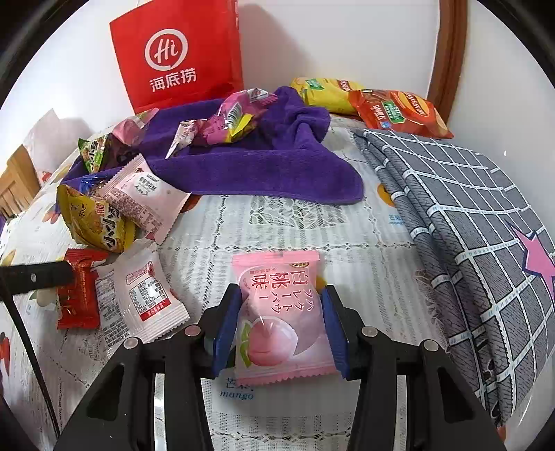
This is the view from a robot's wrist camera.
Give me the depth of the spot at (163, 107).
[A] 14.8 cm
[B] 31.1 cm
[B]
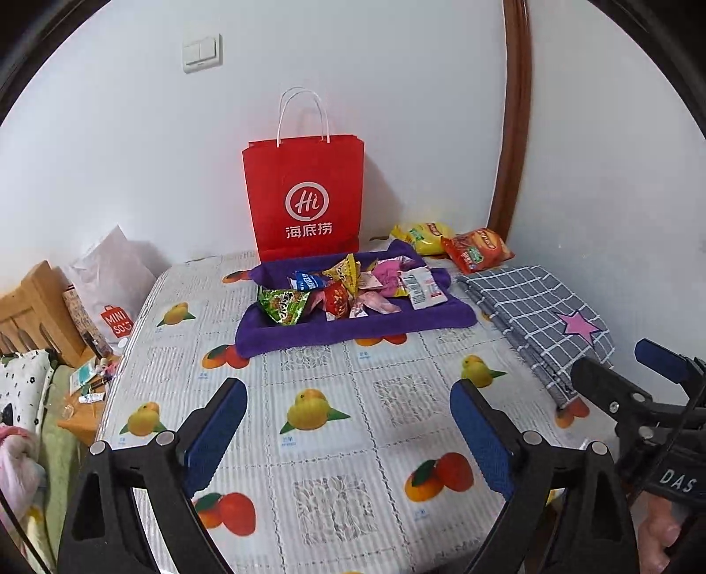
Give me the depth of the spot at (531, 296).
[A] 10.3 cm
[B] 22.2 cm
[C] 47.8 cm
[C]
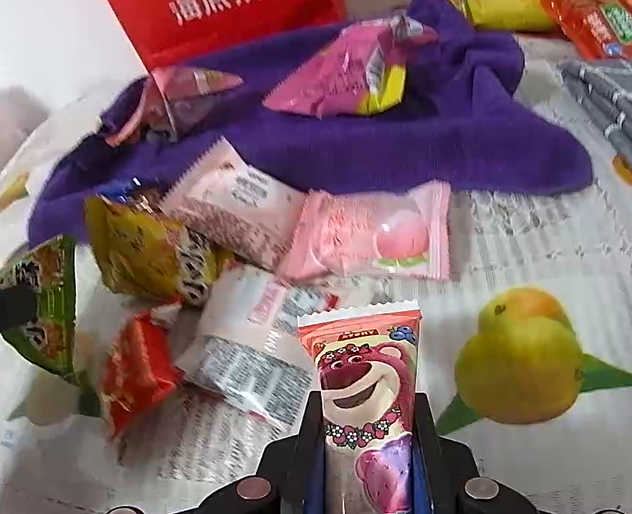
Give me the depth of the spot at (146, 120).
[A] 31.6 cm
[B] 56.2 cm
[A]
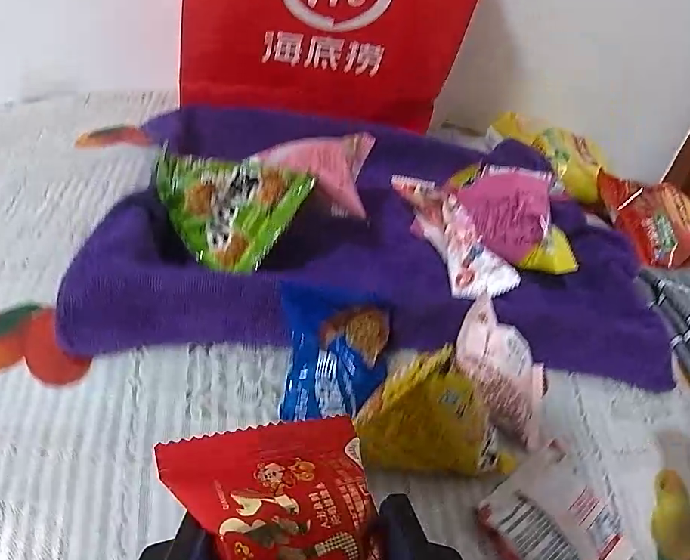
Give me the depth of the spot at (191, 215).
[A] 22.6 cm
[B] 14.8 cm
[A]
